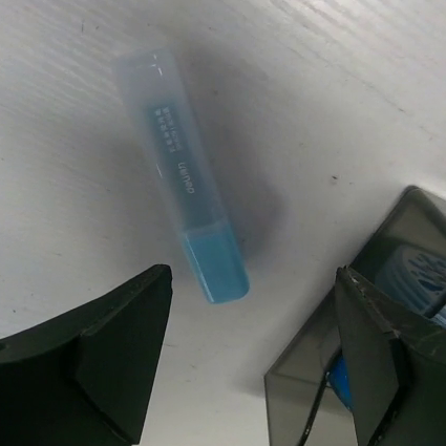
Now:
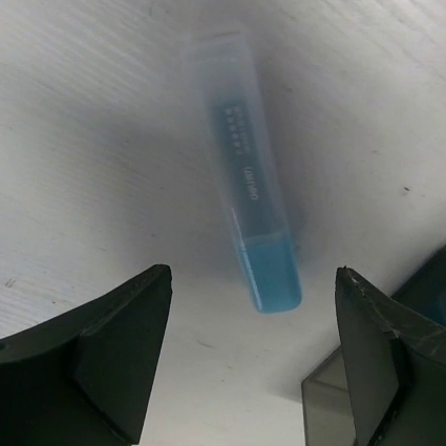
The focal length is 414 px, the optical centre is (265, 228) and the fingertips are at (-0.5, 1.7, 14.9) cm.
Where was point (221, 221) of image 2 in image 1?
[165, 218]
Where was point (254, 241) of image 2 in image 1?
[196, 233]
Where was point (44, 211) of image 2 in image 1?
out of view
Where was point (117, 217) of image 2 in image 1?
[69, 222]
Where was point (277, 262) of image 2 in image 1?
[221, 252]
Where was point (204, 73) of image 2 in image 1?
[133, 80]
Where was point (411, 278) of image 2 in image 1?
[353, 263]
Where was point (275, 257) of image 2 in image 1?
[218, 247]
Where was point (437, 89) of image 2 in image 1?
[348, 85]
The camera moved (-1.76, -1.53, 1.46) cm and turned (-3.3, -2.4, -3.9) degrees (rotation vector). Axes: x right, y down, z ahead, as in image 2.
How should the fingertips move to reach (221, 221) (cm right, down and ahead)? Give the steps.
In image 1: (165, 218)
Lens distortion: small
With the camera's turn undone = (165, 218) rotated by (3.3, 2.4, 3.9) degrees = (185, 188)
Shift in x = 185 - 221 = -36 px
Pixels from centre = 185 - 265 = -80 px
Depth = (focal length * move right - pixels from centre * move ahead) / shift = (414 * (-1.76) - (-80) * 1.46) / (-36) = (-728.64 - (-116.8)) / (-36) = -611.84 / (-36) = 17.0 cm
Right of the camera = (x - centre x) * depth / focal length = (221 - 265) * 17.0 / 414 = -1.8 cm
Down from the camera = (y - centre y) * depth / focal length = (221 - 228) * 17.0 / 414 = -0.3 cm
Offset = (right, down, depth) - fingertips = (-1.8, -0.3, 17.0) - (-0.5, 1.7, 14.9) = (-1.3, -2.0, 2.1) cm
Would closing now pinch that exact spot? no
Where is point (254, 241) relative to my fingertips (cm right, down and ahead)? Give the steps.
In image 1: (196, 233)
Lens distortion: small
With the camera's turn undone = (196, 233) rotated by (3.3, 2.4, 3.9) degrees = (214, 205)
Shift in x = 214 - 254 = -40 px
Pixels from centre = 214 - 265 = -51 px
Depth = (focal length * move right - pixels from centre * move ahead) / shift = (414 * (-1.76) - (-51) * 1.46) / (-40) = (-728.64 - (-74.46)) / (-40) = -654.18 / (-40) = 16.4 cm
Right of the camera = (x - centre x) * depth / focal length = (254 - 265) * 16.4 / 414 = -0.4 cm
Down from the camera = (y - centre y) * depth / focal length = (241 - 228) * 16.4 / 414 = 0.5 cm
Offset = (right, down, depth) - fingertips = (-0.4, 0.5, 16.4) - (-0.5, 1.7, 14.9) = (0.1, -1.2, 1.5) cm
Would closing now pinch that exact spot? no
